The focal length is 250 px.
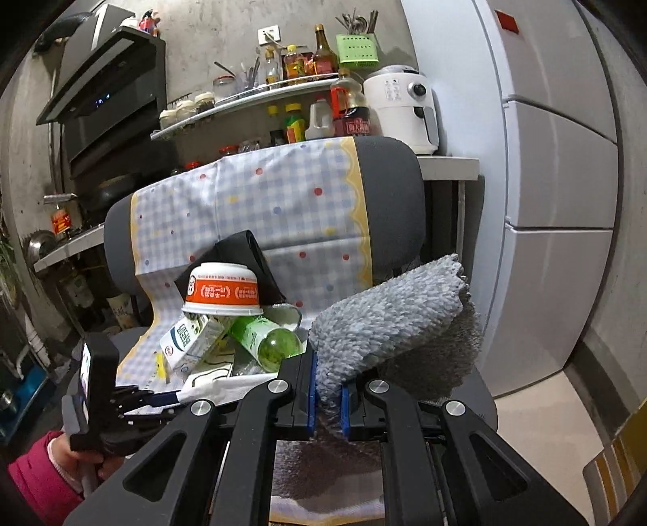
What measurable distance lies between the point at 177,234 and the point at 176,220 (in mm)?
34

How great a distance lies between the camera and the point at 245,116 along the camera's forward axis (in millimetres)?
778

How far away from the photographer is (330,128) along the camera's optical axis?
2.355 feet

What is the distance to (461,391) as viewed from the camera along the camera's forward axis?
27.4 centimetres

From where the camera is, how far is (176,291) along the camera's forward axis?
1.770ft

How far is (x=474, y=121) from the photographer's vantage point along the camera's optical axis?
437 millimetres

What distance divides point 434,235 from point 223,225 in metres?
0.711

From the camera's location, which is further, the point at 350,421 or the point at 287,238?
the point at 287,238

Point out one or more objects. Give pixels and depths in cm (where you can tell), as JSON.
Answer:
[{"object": "grey fluffy cloth", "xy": [396, 319], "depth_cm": 9.6}, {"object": "range hood", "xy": [105, 96]}, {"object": "bowl", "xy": [222, 289], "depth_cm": 34.2}, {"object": "white fridge", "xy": [557, 202]}]

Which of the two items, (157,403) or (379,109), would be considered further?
(379,109)

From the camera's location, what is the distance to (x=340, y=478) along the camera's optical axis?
203mm

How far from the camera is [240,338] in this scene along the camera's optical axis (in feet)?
1.180

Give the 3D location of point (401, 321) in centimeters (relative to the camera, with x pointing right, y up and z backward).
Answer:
(3.0, -1.8, -9.6)

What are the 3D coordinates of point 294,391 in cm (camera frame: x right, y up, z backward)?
(-1.1, -4.1, -8.1)

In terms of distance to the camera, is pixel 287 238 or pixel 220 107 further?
pixel 220 107

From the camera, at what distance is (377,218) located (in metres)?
0.451

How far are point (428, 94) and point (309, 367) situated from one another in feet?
2.604

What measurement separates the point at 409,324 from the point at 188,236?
0.522m
